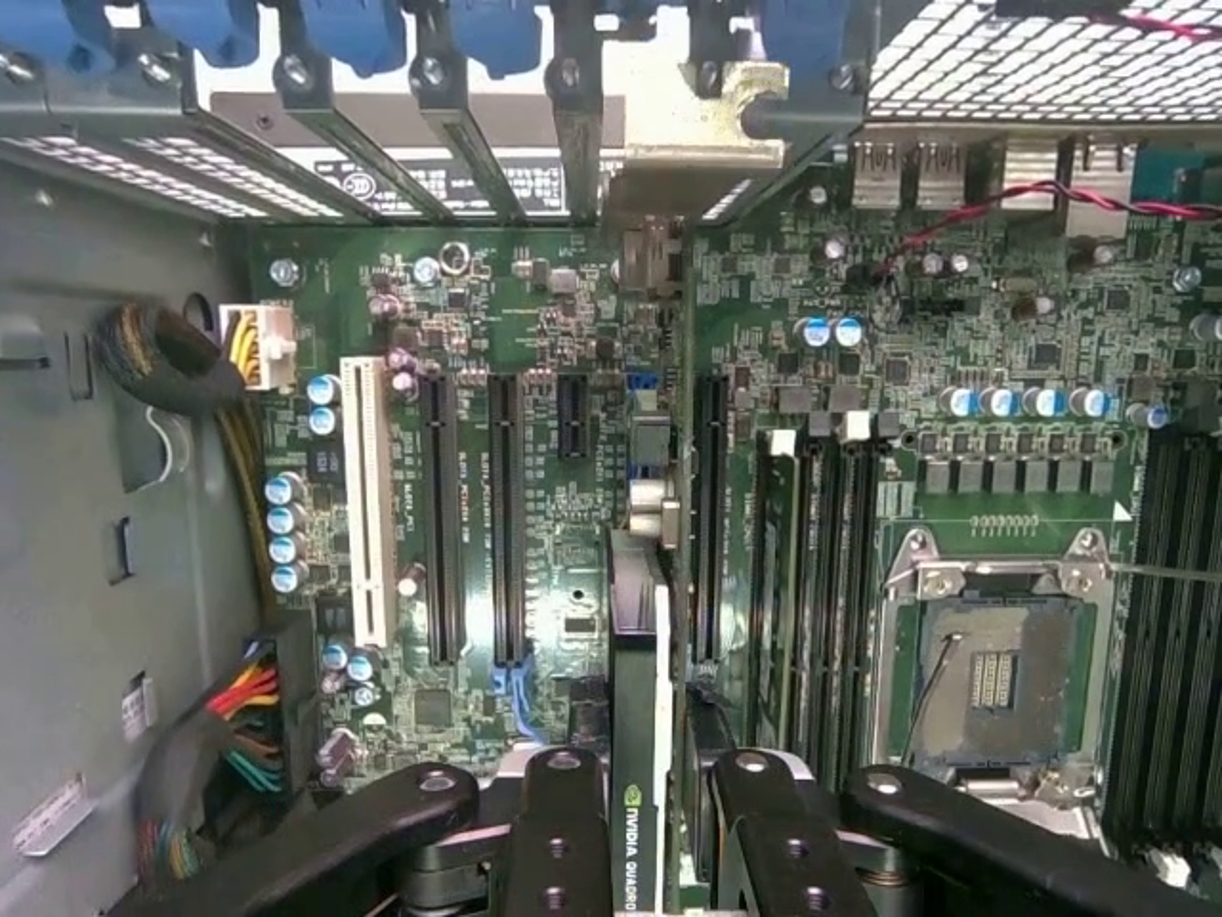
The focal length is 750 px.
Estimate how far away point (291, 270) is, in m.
0.220
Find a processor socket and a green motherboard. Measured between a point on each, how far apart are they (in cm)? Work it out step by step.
Processor socket: at (993, 667), depth ≈ 24.3 cm
Green motherboard: at (514, 304), depth ≈ 22.4 cm
Difference in the image plane ≈ 19.1 cm
Depth difference = 24.3 − 22.4 = 1.9 cm
Straight-line distance = √(difference in the image plane² + depth difference²) = √(19.1² + 1.9²) = 19.2 cm
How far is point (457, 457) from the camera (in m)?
0.229
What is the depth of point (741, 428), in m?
0.230
